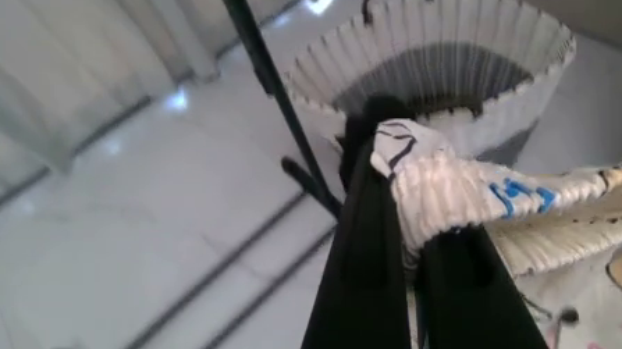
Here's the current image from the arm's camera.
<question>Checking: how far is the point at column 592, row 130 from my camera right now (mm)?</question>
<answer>Estimated at 1126 mm.</answer>
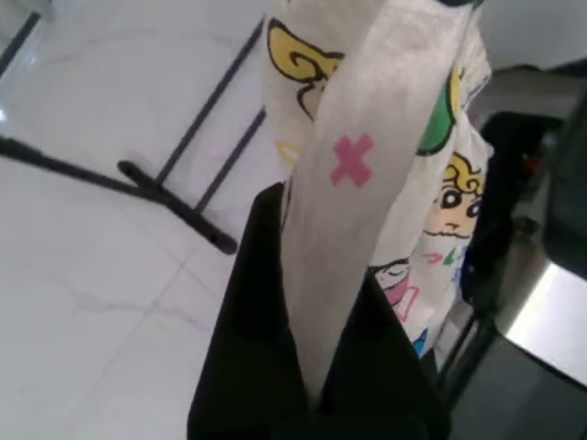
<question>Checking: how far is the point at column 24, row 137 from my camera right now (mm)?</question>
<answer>Estimated at 1287 mm.</answer>
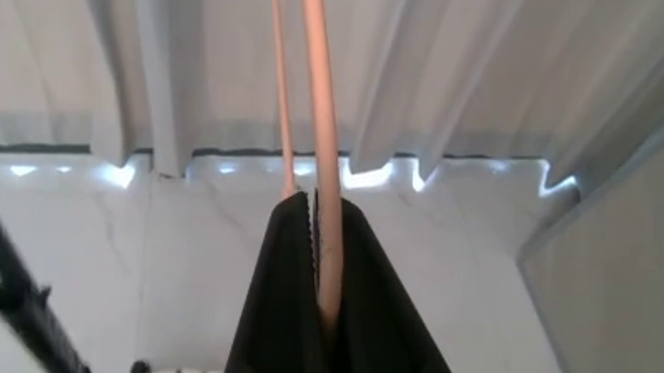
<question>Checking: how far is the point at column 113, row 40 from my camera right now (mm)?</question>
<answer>Estimated at 1058 mm.</answer>
